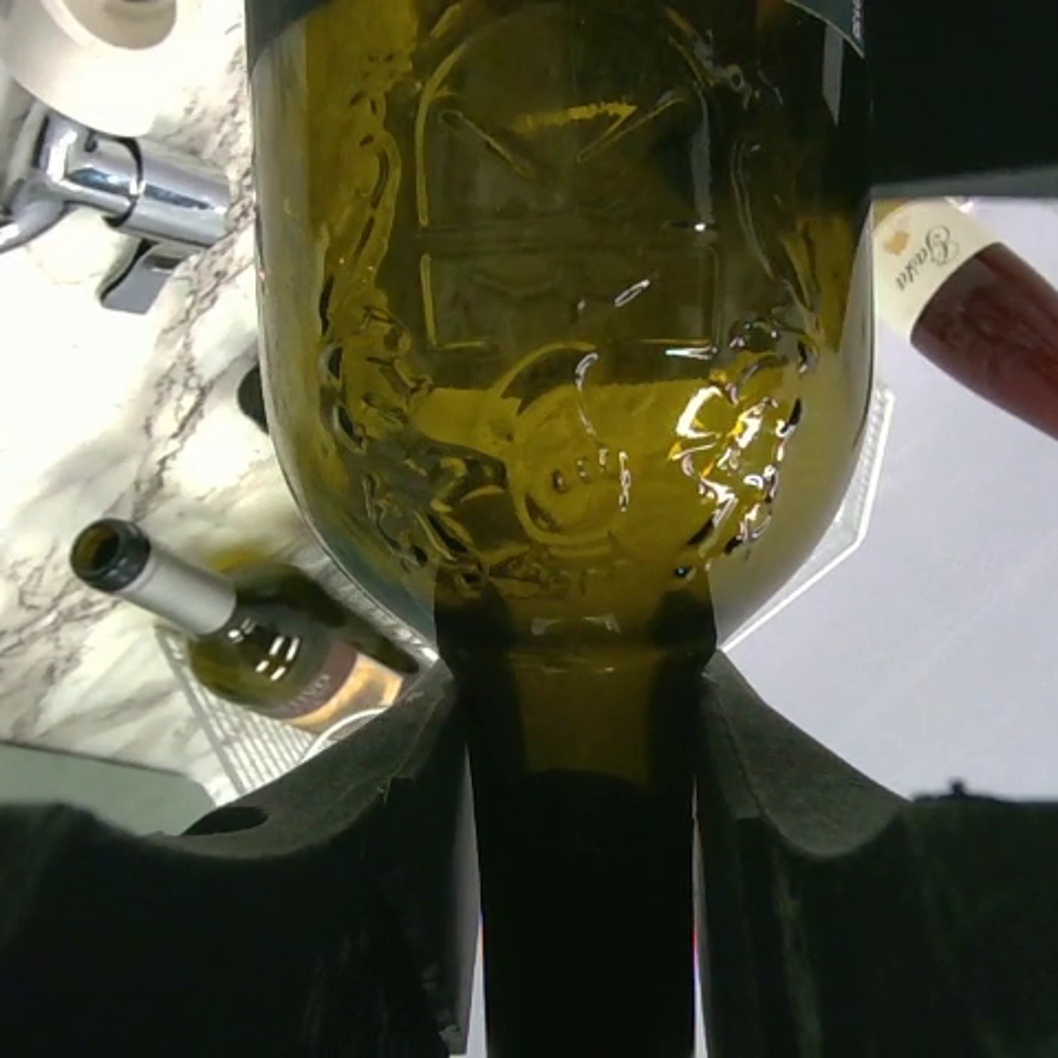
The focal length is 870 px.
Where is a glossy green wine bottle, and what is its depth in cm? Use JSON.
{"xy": [565, 281], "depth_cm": 7.6}
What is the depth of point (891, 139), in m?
0.129
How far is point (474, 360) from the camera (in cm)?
7.8
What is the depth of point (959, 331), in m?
0.482
